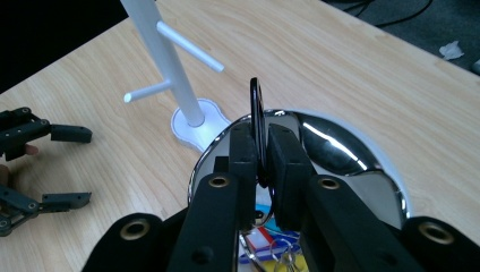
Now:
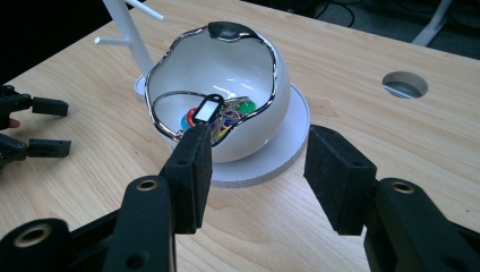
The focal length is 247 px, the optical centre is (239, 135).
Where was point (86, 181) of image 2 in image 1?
hidden
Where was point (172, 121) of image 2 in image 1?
hidden
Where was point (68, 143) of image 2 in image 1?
[88, 196]
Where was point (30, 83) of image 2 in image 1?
[52, 81]
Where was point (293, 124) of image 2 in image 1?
hidden
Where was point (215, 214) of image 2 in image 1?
out of view
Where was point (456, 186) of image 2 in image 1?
out of view
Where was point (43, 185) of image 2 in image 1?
[58, 240]
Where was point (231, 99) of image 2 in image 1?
hidden
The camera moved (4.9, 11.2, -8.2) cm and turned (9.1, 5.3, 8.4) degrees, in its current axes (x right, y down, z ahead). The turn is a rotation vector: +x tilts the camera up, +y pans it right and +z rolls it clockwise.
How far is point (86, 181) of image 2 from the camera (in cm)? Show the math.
In image 1: hidden, so can't triangulate
Depth: about 28.4 cm
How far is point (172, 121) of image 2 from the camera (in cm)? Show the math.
In image 1: hidden, so can't triangulate
Depth: about 25.3 cm
